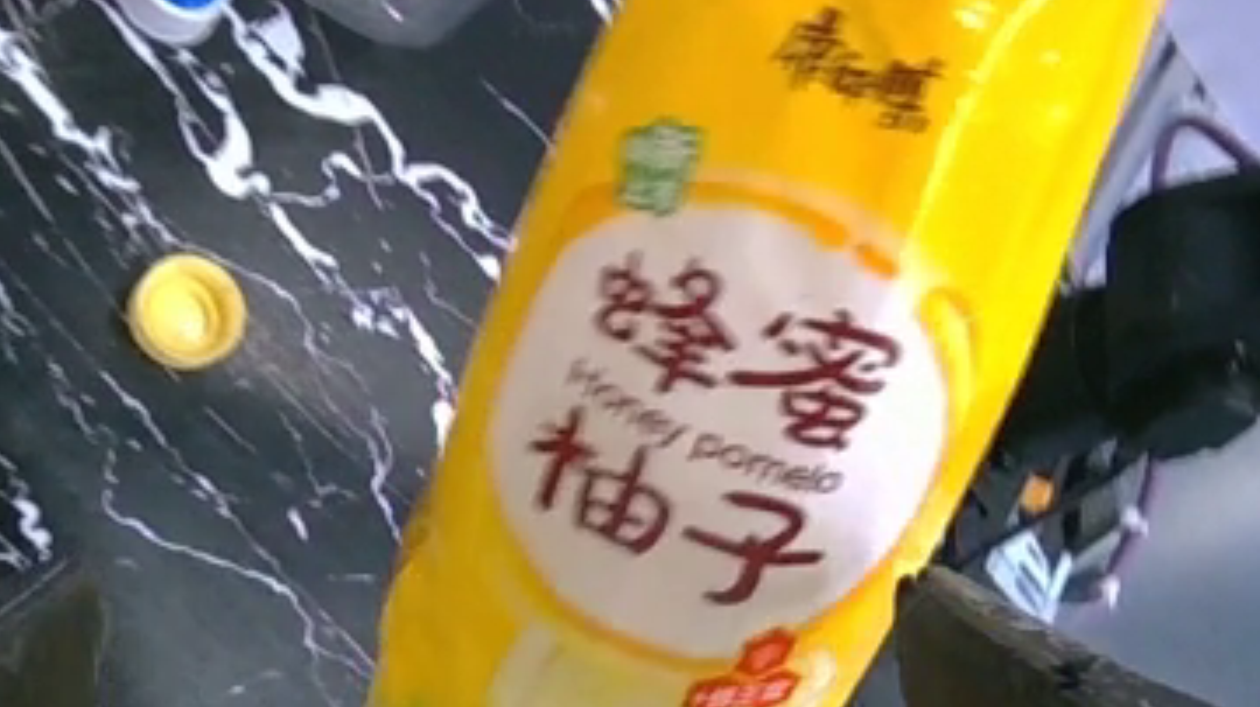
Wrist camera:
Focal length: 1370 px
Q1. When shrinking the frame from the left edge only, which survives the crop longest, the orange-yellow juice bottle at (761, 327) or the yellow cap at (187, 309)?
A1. the orange-yellow juice bottle

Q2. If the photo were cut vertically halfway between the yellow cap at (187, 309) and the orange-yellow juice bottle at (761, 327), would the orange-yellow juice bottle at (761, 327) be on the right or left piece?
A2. right

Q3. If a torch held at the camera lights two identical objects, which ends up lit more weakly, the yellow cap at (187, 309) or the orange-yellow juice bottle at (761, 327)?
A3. the yellow cap

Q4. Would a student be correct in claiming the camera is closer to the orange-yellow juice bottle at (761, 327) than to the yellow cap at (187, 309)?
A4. yes

